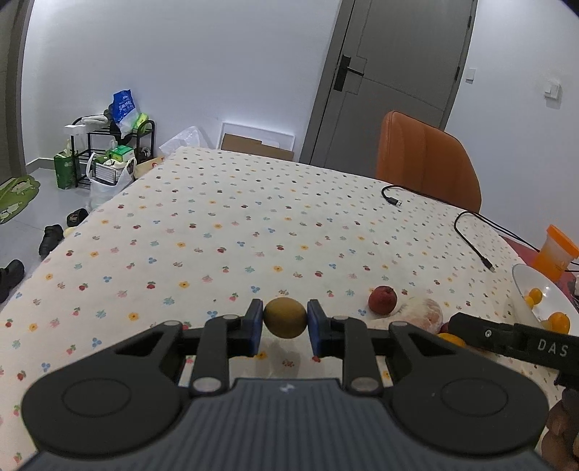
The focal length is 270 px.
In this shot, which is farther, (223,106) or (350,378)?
(223,106)

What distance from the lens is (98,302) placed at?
154 millimetres

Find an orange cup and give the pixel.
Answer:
(556, 252)

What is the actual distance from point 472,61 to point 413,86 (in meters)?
0.487

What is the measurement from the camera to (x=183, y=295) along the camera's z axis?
0.183 m

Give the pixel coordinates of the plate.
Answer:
[525, 279]

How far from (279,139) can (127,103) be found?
1011 millimetres

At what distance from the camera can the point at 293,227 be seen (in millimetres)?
293

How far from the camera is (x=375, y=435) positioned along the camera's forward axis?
0.042 metres

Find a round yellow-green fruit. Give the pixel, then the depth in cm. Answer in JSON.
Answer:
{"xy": [285, 318], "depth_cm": 13.0}

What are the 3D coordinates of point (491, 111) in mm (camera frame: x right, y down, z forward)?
(1093, -702, 1004)

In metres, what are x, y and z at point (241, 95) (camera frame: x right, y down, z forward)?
(-0.273, -0.874, 1.421)

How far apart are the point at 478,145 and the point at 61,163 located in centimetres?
265.8

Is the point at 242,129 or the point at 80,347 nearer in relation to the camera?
the point at 80,347

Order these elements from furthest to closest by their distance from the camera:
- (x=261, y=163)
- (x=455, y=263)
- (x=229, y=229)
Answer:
(x=261, y=163) > (x=455, y=263) > (x=229, y=229)

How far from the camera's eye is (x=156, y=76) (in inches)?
51.62

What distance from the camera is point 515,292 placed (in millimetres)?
239

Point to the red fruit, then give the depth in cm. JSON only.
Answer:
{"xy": [383, 299], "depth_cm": 20.7}

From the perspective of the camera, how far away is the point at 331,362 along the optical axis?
0.544 feet

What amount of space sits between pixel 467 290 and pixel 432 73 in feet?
5.438

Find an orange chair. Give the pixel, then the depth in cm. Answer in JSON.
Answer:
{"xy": [427, 159], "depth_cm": 66.7}

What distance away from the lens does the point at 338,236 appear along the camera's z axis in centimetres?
30.0
